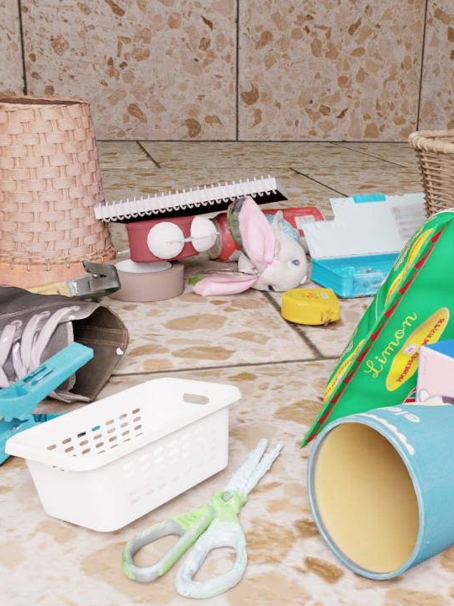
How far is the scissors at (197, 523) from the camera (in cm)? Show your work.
Edge pixels: (123, 570), (282, 447)
Physical size across the line of sight ≈ 12.2 cm
Size in the image = √((282 − 123)² + (570 − 447)²) = 201 px
Focal length ≈ 770 px
Depth = focal length × physical size ÷ size in the image = 770 × 12.2 ÷ 201 = 46.7 cm
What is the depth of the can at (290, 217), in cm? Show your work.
Edge pixels: (214, 226), (323, 218)
Physical size across the line of sight ≈ 15.1 cm
Size in the image = √((323 − 214)² + (226 − 218)²) = 109 px
Depth = focal length × physical size ÷ size in the image = 770 × 15.1 ÷ 109 = 106.7 cm
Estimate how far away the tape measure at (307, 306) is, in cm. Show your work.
Edge pixels: (281, 307), (340, 308)
Physical size across the line of sight ≈ 6.2 cm
Size in the image = √((340 − 281)² + (308 − 307)²) = 59 px
Depth = focal length × physical size ÷ size in the image = 770 × 6.2 ÷ 59 = 80.9 cm
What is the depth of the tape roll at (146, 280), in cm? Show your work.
Edge pixels: (119, 280), (184, 282)
Physical size across the line of sight ≈ 7.5 cm
Size in the image = √((184 − 119)² + (282 − 280)²) = 65 px
Depth = focal length × physical size ÷ size in the image = 770 × 7.5 ÷ 65 = 88.8 cm
